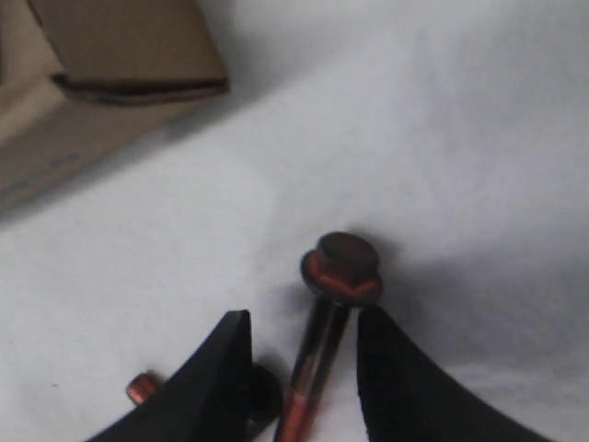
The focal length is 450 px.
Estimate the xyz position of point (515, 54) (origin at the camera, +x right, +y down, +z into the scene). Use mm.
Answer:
(42, -28, 89)

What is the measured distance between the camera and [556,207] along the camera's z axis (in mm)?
94

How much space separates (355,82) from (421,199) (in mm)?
30

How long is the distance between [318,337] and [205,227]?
4.4cm

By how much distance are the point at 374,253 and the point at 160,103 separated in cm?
5.6

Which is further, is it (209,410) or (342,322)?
(342,322)

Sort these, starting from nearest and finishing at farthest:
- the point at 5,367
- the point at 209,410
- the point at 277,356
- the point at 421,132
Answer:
the point at 209,410
the point at 421,132
the point at 277,356
the point at 5,367

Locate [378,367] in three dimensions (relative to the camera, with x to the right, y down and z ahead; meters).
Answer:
(0.016, 0.034, 0.094)

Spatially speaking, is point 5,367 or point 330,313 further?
point 5,367

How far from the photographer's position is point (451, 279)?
106 mm

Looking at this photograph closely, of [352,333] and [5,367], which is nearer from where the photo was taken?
[352,333]

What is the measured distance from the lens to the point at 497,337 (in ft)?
0.35

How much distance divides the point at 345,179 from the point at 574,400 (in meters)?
0.07

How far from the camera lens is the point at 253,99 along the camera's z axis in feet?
0.36

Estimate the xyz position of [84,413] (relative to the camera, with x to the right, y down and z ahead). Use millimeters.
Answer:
(-81, 79, 170)

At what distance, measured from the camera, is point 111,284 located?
0.15m

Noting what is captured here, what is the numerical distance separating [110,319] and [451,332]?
10.7 cm

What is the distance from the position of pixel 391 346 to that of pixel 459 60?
0.196 feet

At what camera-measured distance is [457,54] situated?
0.302 feet

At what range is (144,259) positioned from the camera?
0.14 meters

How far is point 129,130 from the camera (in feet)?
0.34

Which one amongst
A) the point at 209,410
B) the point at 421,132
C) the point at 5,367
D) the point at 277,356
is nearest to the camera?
the point at 209,410

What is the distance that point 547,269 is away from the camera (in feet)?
0.32
